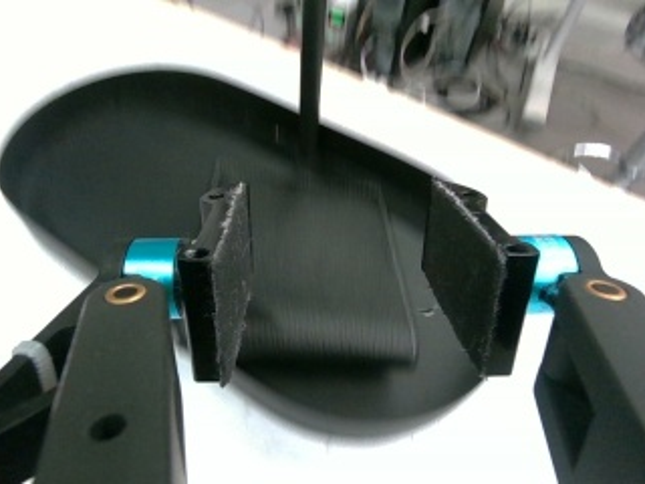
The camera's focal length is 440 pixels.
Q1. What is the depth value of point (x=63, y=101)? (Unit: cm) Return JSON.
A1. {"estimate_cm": 27.0}

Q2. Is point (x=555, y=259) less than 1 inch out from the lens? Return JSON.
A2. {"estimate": false}

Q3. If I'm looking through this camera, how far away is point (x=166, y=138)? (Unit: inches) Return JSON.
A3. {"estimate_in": 11.3}

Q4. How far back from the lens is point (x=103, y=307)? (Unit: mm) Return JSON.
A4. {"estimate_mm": 69}

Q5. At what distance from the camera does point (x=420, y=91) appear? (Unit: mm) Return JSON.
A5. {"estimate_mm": 1521}

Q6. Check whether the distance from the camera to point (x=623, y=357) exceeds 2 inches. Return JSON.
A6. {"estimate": true}

